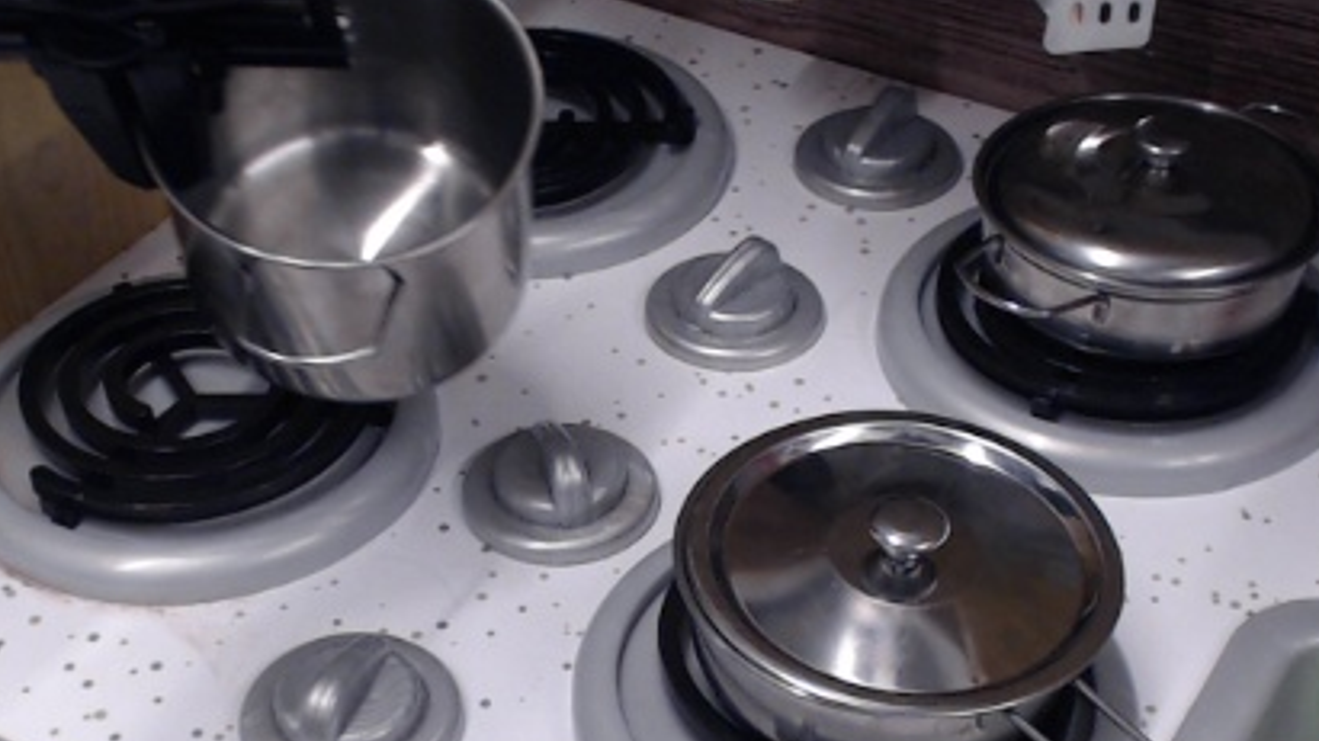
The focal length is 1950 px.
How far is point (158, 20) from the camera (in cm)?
44.0
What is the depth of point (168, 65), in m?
0.440
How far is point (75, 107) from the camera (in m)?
0.455
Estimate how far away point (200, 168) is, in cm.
47.8
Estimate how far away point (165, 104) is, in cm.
45.3
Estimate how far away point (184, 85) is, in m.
0.446
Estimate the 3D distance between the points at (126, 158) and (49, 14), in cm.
4.4
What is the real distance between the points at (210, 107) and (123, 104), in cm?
2.8
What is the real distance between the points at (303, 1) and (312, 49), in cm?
1.3
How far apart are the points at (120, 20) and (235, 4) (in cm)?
2.6
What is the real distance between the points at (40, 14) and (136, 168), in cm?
5.0
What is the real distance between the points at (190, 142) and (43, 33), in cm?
4.2
